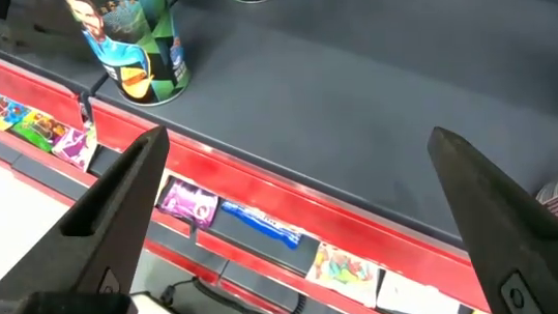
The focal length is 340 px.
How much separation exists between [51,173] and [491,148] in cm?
133.9

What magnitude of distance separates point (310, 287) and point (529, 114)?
0.461 meters

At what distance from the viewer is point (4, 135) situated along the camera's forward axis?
79.4 centimetres

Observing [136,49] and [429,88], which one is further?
[429,88]

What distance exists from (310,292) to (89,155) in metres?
0.540

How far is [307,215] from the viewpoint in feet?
0.881

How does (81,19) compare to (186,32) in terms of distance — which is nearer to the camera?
(81,19)

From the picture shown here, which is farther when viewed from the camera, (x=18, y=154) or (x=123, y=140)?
(x=18, y=154)

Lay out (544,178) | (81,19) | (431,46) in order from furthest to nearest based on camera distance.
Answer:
(431,46)
(544,178)
(81,19)

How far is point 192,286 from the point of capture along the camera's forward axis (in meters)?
1.075

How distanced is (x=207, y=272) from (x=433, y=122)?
0.903 meters

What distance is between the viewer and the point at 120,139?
0.308 meters

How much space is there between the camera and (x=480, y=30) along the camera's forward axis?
343 millimetres

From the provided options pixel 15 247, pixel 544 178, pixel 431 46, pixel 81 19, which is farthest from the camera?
pixel 15 247

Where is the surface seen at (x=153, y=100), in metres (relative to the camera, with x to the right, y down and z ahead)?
(-0.107, -0.048, 0.289)

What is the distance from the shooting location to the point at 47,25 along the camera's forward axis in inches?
13.96

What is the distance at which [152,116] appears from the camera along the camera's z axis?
29.2 cm

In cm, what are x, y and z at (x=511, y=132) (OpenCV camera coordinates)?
(19.2, -2.0, 28.4)

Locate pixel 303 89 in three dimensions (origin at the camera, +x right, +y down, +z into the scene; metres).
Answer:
(0.022, -0.060, 0.307)

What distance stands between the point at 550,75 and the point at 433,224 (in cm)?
19.6

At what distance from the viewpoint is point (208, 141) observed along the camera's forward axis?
0.280 metres

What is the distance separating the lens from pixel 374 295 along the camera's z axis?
1.988 ft

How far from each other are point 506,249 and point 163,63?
0.248 meters
